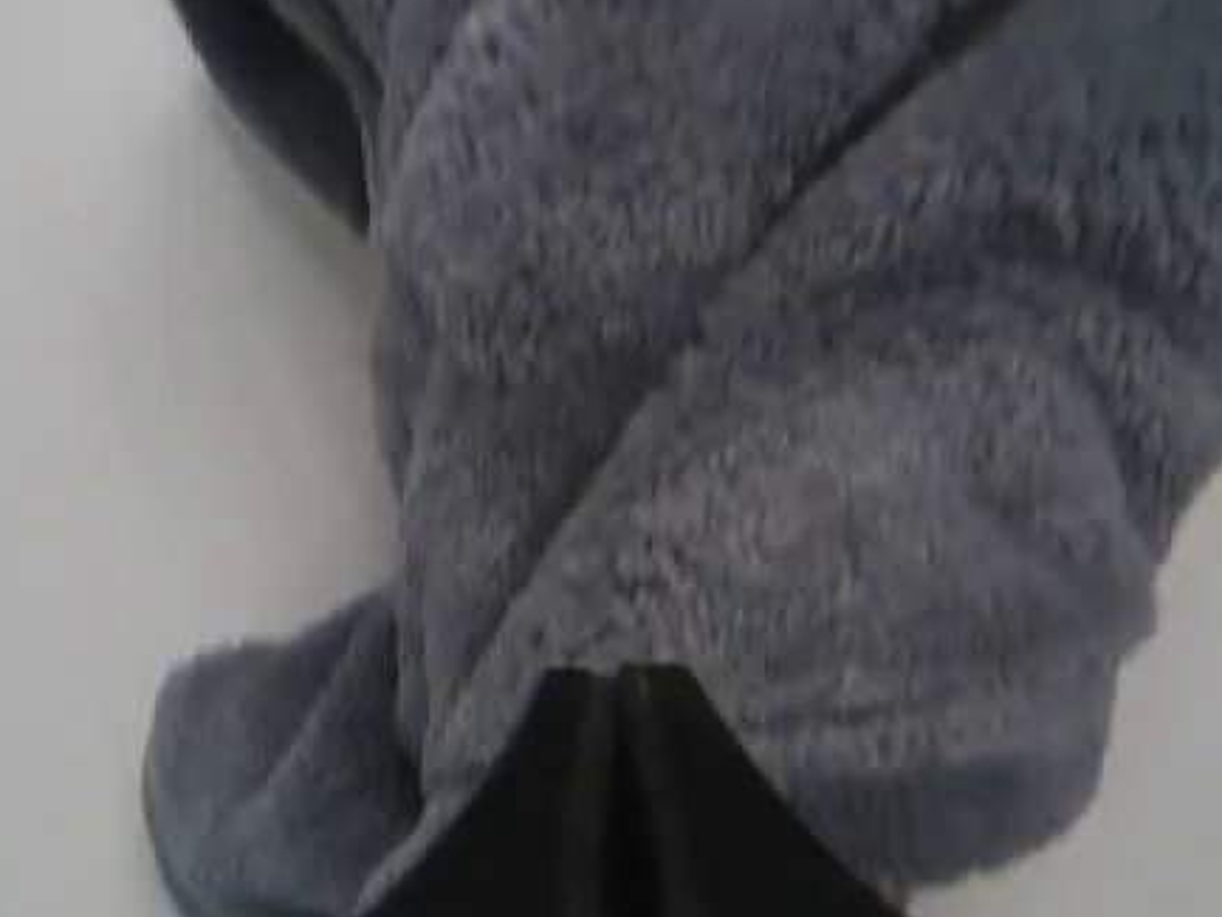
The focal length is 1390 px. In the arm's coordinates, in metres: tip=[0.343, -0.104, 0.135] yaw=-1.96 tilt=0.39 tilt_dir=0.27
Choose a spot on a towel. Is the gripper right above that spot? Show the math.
Towel: at (822, 196)
Going straight down, the gripper lands at: (808, 574)
Error right in the image ≈ 0.012 m
Error up in the image ≈ 0.060 m
Image right, in the arm's axes = (cos(yaw), sin(yaw)) = (cos(-1.96), sin(-1.96)) = (-0.379, -0.925)
Image up, in the arm's axes = (-sin(yaw), cos(yaw)) = (0.925, -0.379)
Move = error right × image right + error up × image up = 0.012 × (-0.379, -0.925) + 0.060 × (0.925, -0.379) = (0.051, -0.034) m
New position = tip + move = (0.343, -0.104) + (0.051, -0.034) = (0.394, -0.138) m
Length of the move = √(0.051² + (-0.034)²) = 0.061 m
Lined up (within 0.02 m)? 0.061 ≥ 0.02, so no
